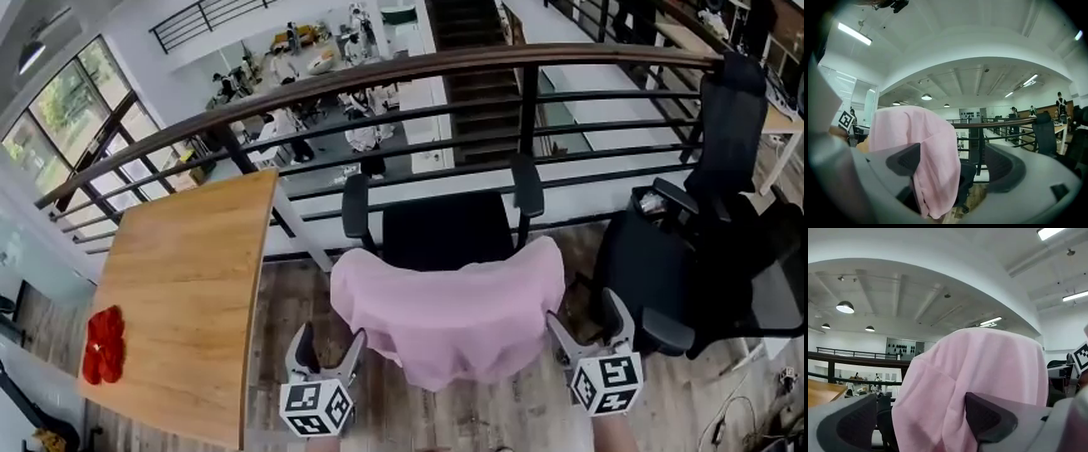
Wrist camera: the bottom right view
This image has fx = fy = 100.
Estimate the distance that separates point (977, 272) and point (946, 276). (in centimetres) A rough figure will do.

86

Estimate the distance that separates point (867, 337) and point (987, 295). (in centimetres) A rough figure will do.

743

Estimate the distance that separates point (968, 326) and point (844, 284). (in centimetres) A rough figure will do.

735

Need to know the nearer one: point (977, 272) or point (946, 276).

point (946, 276)

Which is nearest the camera out of point (844, 284) and point (987, 295)?

point (987, 295)

Guess how far point (867, 337) is from the lens. (in centimetres) A rough figure will do.

548

What depth does the camera see point (872, 309) at, in centimetres? A rough figure will do.

470

